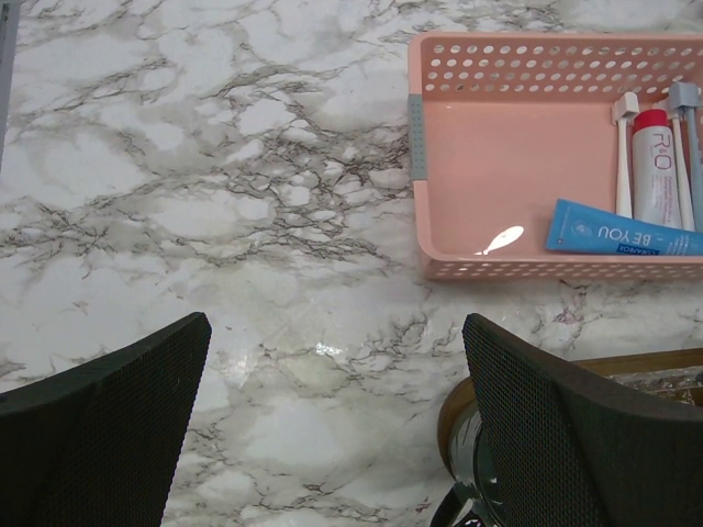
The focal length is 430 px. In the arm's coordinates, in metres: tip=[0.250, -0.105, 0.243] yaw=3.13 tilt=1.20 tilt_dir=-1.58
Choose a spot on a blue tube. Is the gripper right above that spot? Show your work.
Blue tube: pixel (582, 230)
Where the gripper would land: (342, 378)
Offset right in the image ~ 0.212 m
Offset up in the image ~ 0.126 m
Image right, in the arm's axes = (cos(yaw), sin(yaw)) = (cos(3.13), sin(3.13)) = (-1.000, 0.012)
Image up, in the arm's axes = (-sin(yaw), cos(yaw)) = (-0.012, -1.000)
Move = offset right * image right + offset up * image up = 0.212 * (-1.000, 0.012) + 0.126 * (-0.012, -1.000) = (-0.214, -0.123) m
Goal = tip + move = (0.250, -0.105) + (-0.214, -0.123) = (0.036, -0.228) m
Distance to move = sqrt((-0.214)**2 + (-0.123)**2) = 0.247 m
Lined up (within 0.02 m)? 0.247 >= 0.02, so no
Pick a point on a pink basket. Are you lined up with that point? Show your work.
Pink basket: pixel (513, 134)
Where the gripper would land: (342, 378)
Offset right in the image ~ 0.171 m
Offset up in the image ~ 0.241 m
Image right, in the arm's axes = (cos(yaw), sin(yaw)) = (cos(3.13), sin(3.13)) = (-1.000, 0.012)
Image up, in the arm's axes = (-sin(yaw), cos(yaw)) = (-0.012, -1.000)
Move = offset right * image right + offset up * image up = 0.171 * (-1.000, 0.012) + 0.241 * (-0.012, -1.000) = (-0.174, -0.239) m
Goal = tip + move = (0.250, -0.105) + (-0.174, -0.239) = (0.076, -0.344) m
Distance to move = sqrt((-0.174)**2 + (-0.239)**2) = 0.296 m
Lined up (within 0.02 m)? 0.296 >= 0.02, so no
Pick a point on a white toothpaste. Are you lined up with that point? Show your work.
White toothpaste: pixel (653, 139)
Where the gripper would land: (342, 378)
Offset right in the image ~ 0.291 m
Offset up in the image ~ 0.216 m
Image right, in the arm's axes = (cos(yaw), sin(yaw)) = (cos(3.13), sin(3.13)) = (-1.000, 0.012)
Image up, in the arm's axes = (-sin(yaw), cos(yaw)) = (-0.012, -1.000)
Move = offset right * image right + offset up * image up = 0.291 * (-1.000, 0.012) + 0.216 * (-0.012, -1.000) = (-0.294, -0.213) m
Goal = tip + move = (0.250, -0.105) + (-0.294, -0.213) = (-0.044, -0.318) m
Distance to move = sqrt((-0.294)**2 + (-0.213)**2) = 0.363 m
Lined up (within 0.02 m)? 0.363 >= 0.02, so no
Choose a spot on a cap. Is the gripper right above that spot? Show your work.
Cap: pixel (650, 118)
Where the gripper would land: (342, 378)
Offset right in the image ~ 0.293 m
Offset up in the image ~ 0.240 m
Image right, in the arm's axes = (cos(yaw), sin(yaw)) = (cos(3.13), sin(3.13)) = (-1.000, 0.012)
Image up, in the arm's axes = (-sin(yaw), cos(yaw)) = (-0.012, -1.000)
Move = offset right * image right + offset up * image up = 0.293 * (-1.000, 0.012) + 0.240 * (-0.012, -1.000) = (-0.296, -0.236) m
Goal = tip + move = (0.250, -0.105) + (-0.296, -0.236) = (-0.046, -0.341) m
Distance to move = sqrt((-0.296)**2 + (-0.236)**2) = 0.379 m
Lined up (within 0.02 m)? 0.379 >= 0.02, so no
